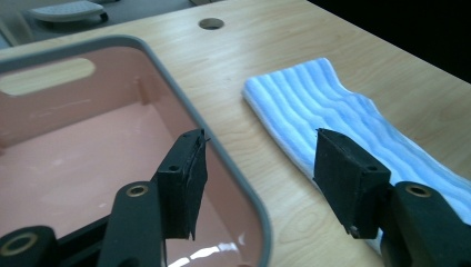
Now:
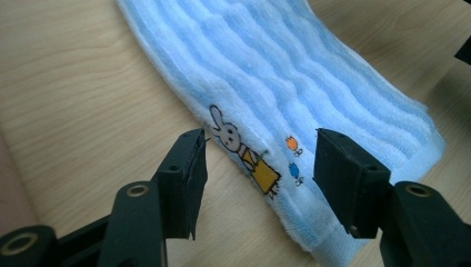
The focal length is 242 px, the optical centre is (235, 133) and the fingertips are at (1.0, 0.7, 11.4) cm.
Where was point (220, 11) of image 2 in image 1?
[320, 113]
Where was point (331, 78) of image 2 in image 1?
[398, 160]
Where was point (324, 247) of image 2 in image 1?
out of view
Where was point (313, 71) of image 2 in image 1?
[385, 155]
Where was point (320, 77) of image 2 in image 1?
[390, 159]
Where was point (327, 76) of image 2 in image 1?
[395, 158]
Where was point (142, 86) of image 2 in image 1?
[272, 159]
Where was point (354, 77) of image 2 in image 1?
[415, 159]
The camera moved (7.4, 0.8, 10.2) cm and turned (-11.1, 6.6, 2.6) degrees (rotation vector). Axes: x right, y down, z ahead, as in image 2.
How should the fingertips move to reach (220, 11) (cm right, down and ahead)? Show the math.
Same point in image 1: (320, 113)
Lens distortion: small
With the camera's turn undone = (320, 113) rotated by (11.1, -6.6, -2.6) degrees = (290, 63)
Shift in x = 290 − 220 = 70 px
Pixels from centre = 290 − 235 = 55 px
Depth = (focal length × move right − pixels from centre × move ahead) ÷ shift = (242 × 7.4 − 55 × 10.2) ÷ 70 = (1790.8 − 561) ÷ 70 = 1229.8 ÷ 70 = 17.6 cm
Right of the camera = (x − centre x) × depth ÷ focal length = (220 − 235) × 17.6 ÷ 242 = -1.1 cm
Down from the camera = (y − centre y) × depth ÷ focal length = (11 − 133) × 17.6 ÷ 242 = -8.9 cm
Offset = (right, down, depth) − fingertips = (-1.1, -8.9, 17.6) − (1.0, 0.7, 11.4) = (-2.1, -9.6, 6.2) cm
Between the fingers? no
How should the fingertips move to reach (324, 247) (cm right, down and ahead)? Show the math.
Same point in image 1: out of view, so can't triangulate
Estimated depth ≈ 11.9 cm
Right of the camera = (x − centre x) × depth ÷ focal length = (324 − 235) × 11.9 ÷ 242 = 4.4 cm
Down from the camera = (y − centre y) × depth ÷ focal length = (247 − 133) × 11.9 ÷ 242 = 5.6 cm
Offset = (right, down, depth) − fingertips = (4.4, 5.6, 11.9) − (1.0, 0.7, 11.4) = (3.4, 4.9, 0.5) cm
Between the fingers? no
